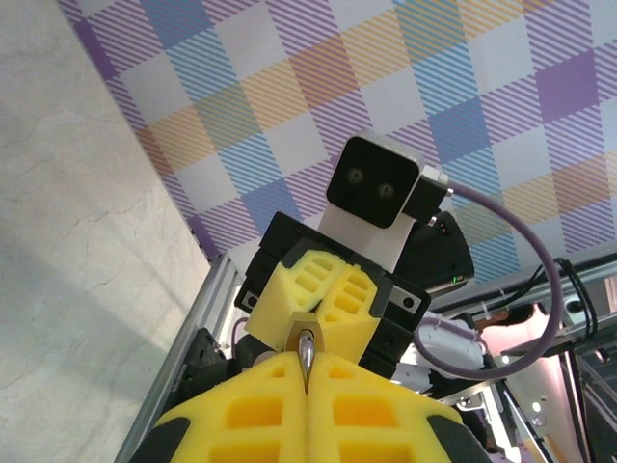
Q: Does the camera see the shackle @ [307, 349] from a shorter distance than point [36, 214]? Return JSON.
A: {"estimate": true}
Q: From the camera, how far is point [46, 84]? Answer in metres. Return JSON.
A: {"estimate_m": 0.419}
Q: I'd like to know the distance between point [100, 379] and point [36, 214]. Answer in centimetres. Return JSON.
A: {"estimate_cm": 16.2}
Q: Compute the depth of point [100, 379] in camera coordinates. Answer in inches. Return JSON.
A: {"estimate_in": 13.5}
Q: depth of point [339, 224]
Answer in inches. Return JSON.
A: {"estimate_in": 8.5}
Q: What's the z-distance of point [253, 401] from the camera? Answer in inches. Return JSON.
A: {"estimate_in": 2.8}
